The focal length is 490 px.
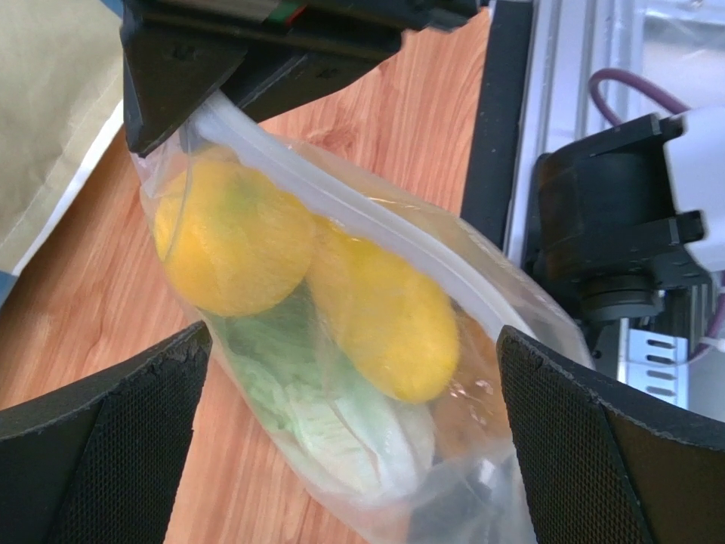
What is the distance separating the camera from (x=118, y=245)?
1.257ft

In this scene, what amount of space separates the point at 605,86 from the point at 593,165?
224 millimetres

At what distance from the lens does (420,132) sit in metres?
0.404

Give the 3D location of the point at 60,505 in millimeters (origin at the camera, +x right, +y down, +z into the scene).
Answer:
(-47, 37, 75)

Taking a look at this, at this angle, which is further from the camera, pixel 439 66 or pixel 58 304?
pixel 439 66

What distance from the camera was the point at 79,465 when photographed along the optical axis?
0.261ft

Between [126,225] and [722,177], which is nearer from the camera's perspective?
[722,177]

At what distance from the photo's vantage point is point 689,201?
204 millimetres

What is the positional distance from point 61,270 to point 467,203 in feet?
1.058

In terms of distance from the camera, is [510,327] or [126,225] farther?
[126,225]

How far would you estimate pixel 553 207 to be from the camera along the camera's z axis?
246 millimetres

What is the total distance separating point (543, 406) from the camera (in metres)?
0.114

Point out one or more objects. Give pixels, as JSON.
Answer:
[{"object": "green-and-white cabbage", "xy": [319, 414]}]

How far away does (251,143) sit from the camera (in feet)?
0.429

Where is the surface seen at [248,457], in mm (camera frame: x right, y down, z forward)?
(-78, 127, 331)

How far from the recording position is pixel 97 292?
1.221ft

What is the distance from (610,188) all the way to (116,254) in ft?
1.132

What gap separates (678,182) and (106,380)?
0.223 metres
